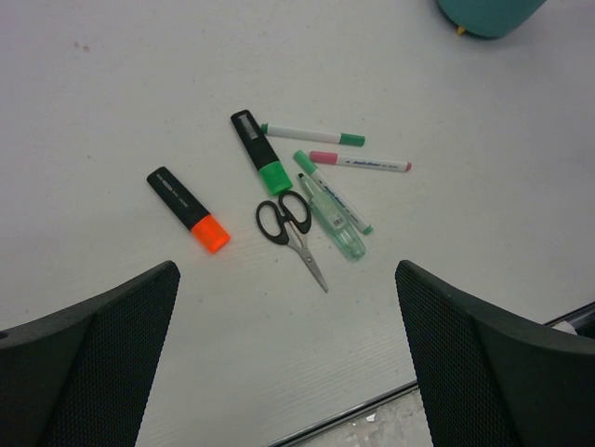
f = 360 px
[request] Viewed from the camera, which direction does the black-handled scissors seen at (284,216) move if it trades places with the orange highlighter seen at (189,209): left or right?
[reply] Left
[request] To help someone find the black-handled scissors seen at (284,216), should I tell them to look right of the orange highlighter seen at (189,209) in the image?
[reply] Yes
